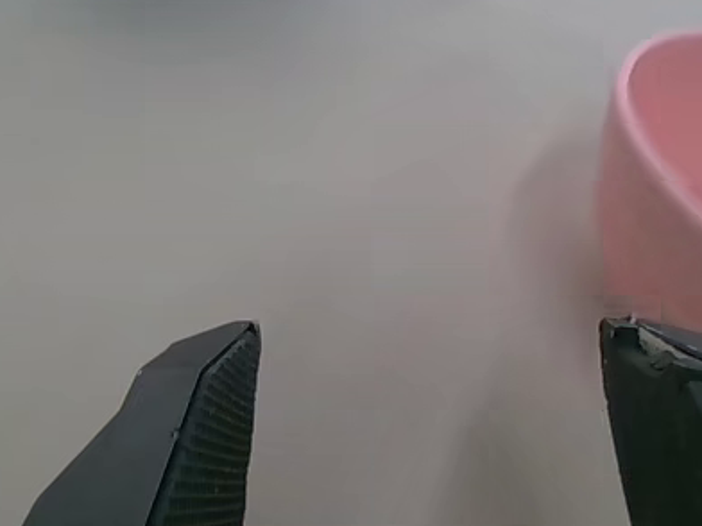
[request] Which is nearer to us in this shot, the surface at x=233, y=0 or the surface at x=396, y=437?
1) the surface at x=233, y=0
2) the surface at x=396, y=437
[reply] 2
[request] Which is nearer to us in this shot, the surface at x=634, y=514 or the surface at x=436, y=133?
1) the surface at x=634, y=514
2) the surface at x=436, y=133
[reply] 1
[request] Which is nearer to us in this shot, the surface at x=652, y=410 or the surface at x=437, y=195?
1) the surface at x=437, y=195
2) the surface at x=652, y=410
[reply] 2
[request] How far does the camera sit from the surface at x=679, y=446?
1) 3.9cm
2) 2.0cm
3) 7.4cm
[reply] 3
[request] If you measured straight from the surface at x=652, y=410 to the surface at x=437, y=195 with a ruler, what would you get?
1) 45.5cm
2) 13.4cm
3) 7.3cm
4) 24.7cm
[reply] 2
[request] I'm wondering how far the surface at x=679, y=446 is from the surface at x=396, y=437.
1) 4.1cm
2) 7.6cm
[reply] 2
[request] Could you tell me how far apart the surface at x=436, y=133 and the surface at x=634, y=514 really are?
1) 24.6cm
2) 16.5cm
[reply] 2
